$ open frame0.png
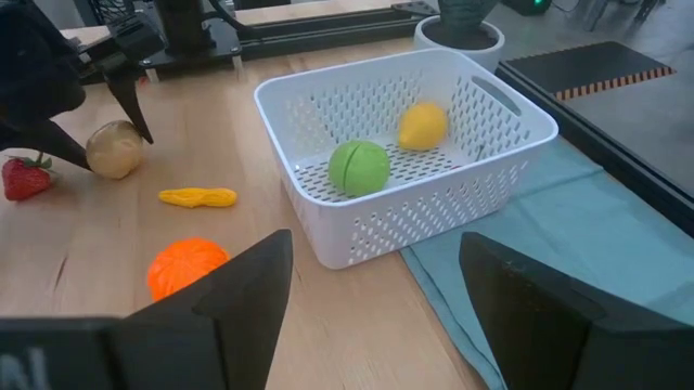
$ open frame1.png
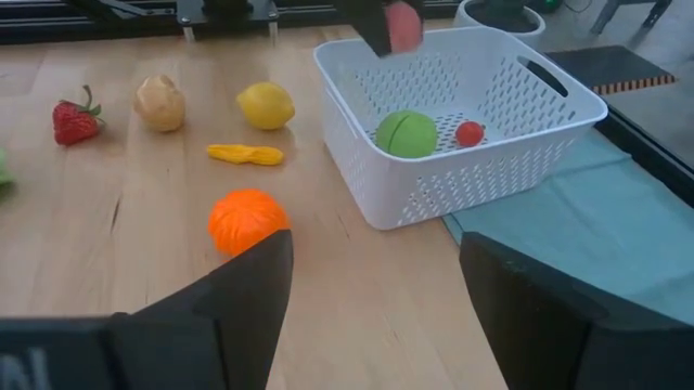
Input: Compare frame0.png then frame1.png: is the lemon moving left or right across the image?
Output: left
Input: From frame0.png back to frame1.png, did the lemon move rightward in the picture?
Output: no
